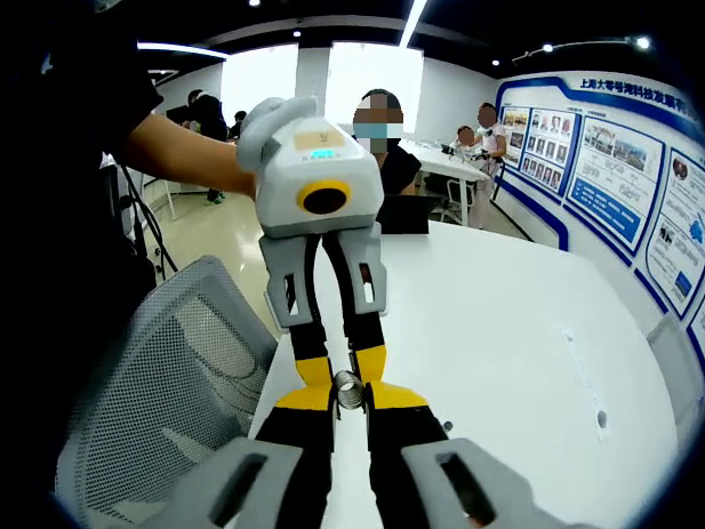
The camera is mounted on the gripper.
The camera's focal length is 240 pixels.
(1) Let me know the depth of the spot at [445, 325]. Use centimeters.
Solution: 39.0
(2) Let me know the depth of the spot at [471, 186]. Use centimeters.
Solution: 215.4
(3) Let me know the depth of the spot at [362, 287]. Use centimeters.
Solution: 15.7
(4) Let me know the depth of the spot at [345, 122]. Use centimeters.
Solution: 392.5
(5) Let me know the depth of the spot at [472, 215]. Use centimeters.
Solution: 235.8
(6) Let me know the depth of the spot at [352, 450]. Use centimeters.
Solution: 21.4
